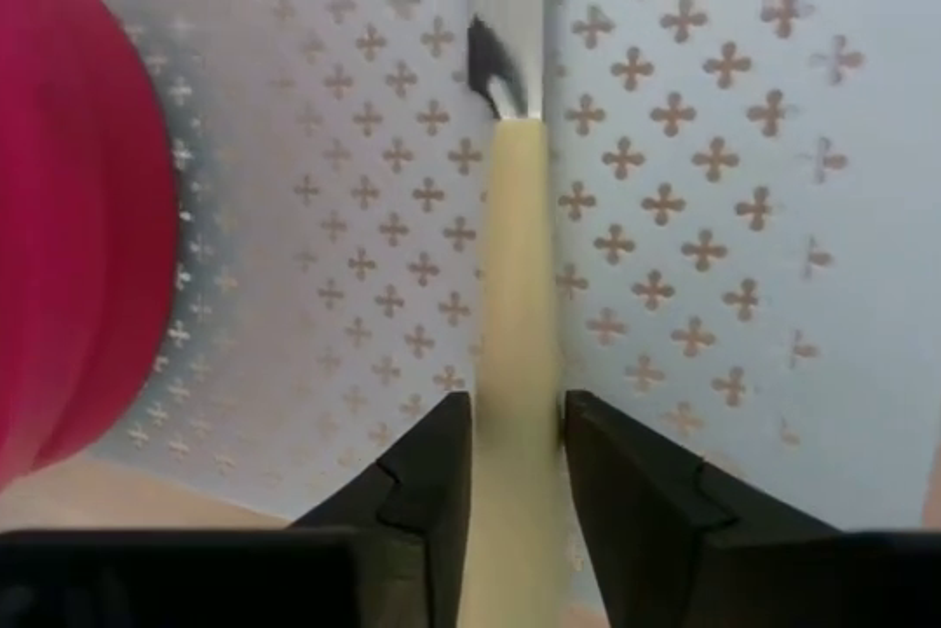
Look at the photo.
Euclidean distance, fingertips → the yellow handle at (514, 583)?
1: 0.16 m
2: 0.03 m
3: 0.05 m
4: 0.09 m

2

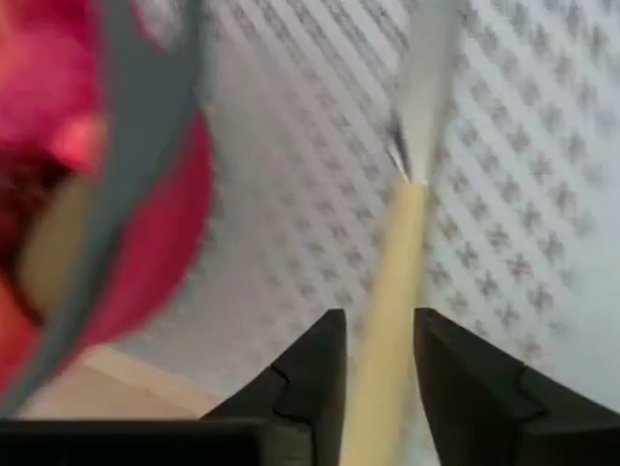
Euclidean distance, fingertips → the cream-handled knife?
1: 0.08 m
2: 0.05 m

2

